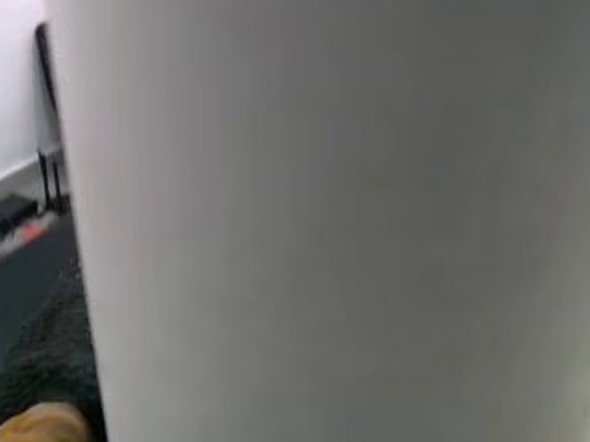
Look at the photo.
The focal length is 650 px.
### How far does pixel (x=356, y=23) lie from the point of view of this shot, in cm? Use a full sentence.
Relative to the camera, pixel (x=356, y=23) sits at a depth of 4.2 cm.

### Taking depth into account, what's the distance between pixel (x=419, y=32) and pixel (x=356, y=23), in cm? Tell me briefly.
The distance separating pixel (x=419, y=32) and pixel (x=356, y=23) is roughly 0.4 cm.

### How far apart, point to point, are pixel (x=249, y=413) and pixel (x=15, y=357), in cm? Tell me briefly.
Going straight from pixel (x=249, y=413) to pixel (x=15, y=357) covers 3.0 cm.

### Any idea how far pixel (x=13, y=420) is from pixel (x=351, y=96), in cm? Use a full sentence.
A straight line from pixel (x=13, y=420) to pixel (x=351, y=96) would be 4.8 cm long.

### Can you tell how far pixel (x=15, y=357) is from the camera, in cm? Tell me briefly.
The camera depth at pixel (x=15, y=357) is 7.1 cm.

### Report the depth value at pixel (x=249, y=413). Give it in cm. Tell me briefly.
Pixel (x=249, y=413) sits 5.8 cm from the camera.

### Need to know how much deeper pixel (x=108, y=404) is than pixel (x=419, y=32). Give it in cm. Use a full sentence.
Relative to the camera, pixel (x=108, y=404) is deeper than pixel (x=419, y=32) by 2.3 cm.

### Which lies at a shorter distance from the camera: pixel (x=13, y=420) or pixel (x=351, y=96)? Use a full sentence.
Pixel (x=13, y=420) and pixel (x=351, y=96) differ in depth, and the closer of them is pixel (x=351, y=96).

